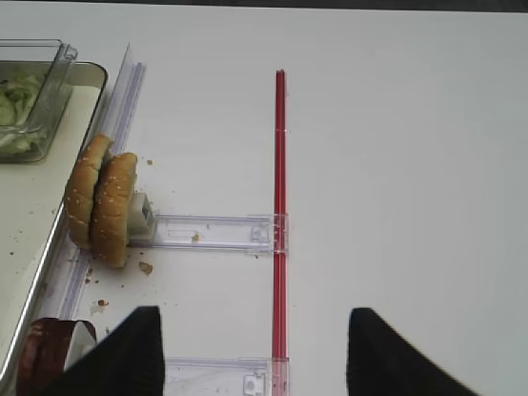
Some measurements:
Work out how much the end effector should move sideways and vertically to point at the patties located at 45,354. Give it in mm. left 127 and down 109
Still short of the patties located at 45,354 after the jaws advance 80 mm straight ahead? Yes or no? yes
